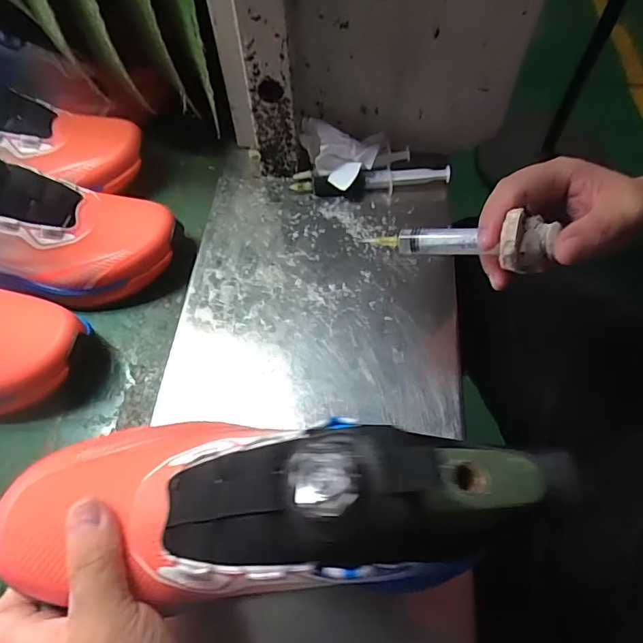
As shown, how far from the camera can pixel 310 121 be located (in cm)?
46.9

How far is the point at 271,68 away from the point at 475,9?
0.173 m

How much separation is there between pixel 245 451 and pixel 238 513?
0.120 ft

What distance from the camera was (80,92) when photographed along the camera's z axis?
0.545 m

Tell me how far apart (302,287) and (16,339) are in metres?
0.235

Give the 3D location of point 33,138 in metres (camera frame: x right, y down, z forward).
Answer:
(-0.284, -0.180, 0.463)

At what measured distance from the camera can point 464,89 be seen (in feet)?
1.489

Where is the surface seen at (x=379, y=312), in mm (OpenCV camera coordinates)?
(50, -8, 408)

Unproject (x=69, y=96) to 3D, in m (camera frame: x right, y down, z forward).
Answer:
(-0.295, -0.263, 0.551)

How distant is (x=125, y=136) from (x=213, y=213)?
0.152 meters

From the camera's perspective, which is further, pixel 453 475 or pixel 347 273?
pixel 347 273

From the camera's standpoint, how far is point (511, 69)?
1.414 ft

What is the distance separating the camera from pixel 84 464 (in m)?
0.239

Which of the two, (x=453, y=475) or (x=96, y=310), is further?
(x=96, y=310)

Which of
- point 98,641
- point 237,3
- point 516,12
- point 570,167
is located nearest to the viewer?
point 98,641

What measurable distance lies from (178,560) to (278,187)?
37.4 cm

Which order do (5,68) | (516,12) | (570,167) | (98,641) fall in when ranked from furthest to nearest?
1. (5,68)
2. (516,12)
3. (570,167)
4. (98,641)

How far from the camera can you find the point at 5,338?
14.66 inches

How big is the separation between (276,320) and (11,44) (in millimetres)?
428

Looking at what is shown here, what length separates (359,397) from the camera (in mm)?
367

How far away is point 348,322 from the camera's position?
1.321ft

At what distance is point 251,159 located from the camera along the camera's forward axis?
0.519 m

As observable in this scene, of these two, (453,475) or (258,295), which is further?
(258,295)
